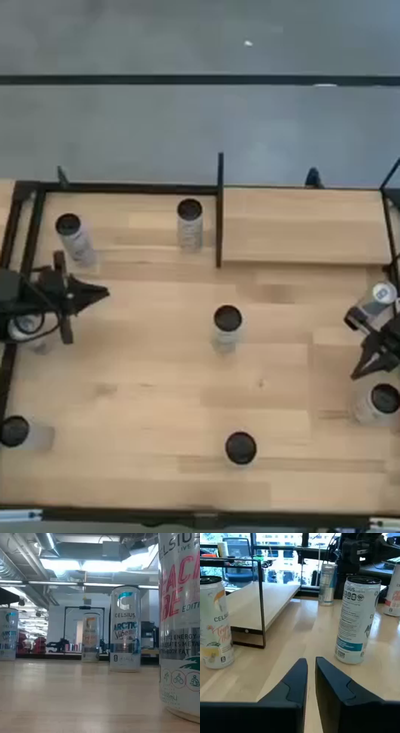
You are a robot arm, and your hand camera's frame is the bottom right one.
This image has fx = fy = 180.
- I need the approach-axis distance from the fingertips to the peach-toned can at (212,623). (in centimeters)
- 17 cm.
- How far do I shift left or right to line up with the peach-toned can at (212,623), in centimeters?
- Left by 13 cm.
